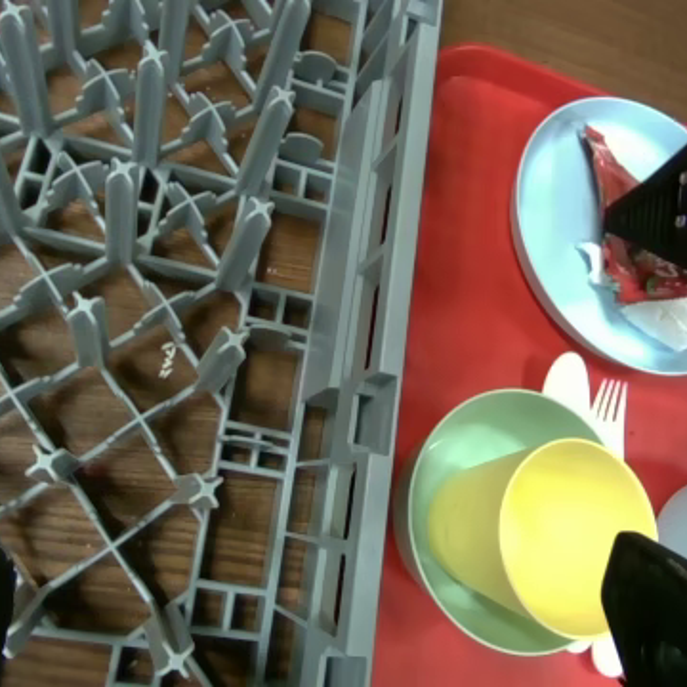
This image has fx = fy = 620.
With the picture turned half a revolution, where would the gripper lie relative to the white plastic fork seen at x=615, y=390, left or right?
Right.
If you stood beside the camera facing the same way as the lens, which side is the white plastic fork seen at x=615, y=390 on, right or left?
Right.
